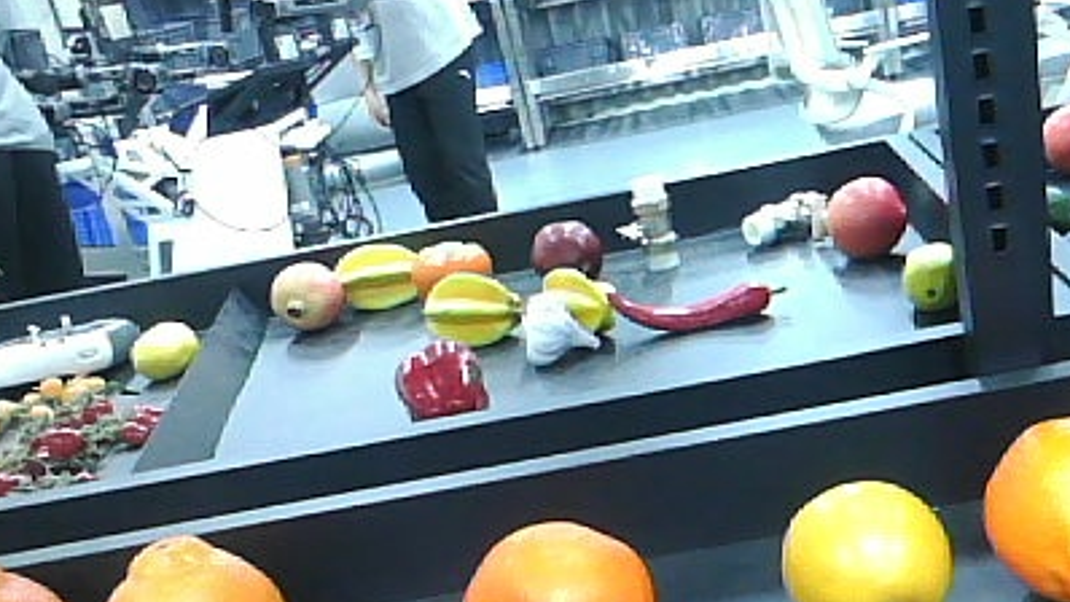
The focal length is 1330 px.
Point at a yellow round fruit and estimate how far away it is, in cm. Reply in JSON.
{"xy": [867, 552], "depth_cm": 62.9}
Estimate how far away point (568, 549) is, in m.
0.656
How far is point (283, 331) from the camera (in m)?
1.507
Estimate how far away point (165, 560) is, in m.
0.716
